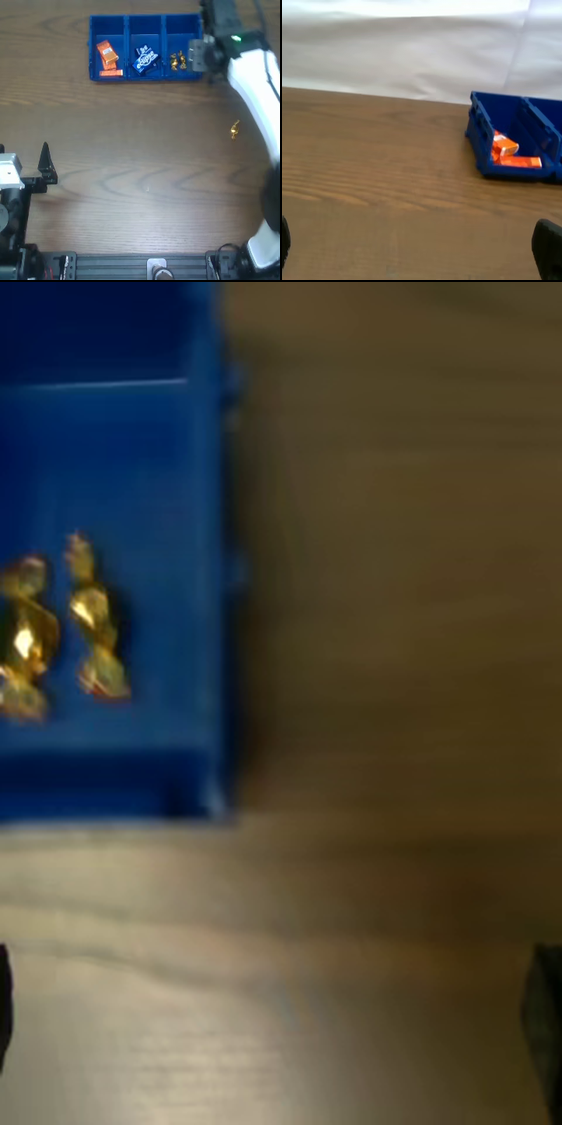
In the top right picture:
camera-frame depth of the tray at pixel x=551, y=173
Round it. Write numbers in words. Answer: Thirty-six centimetres.
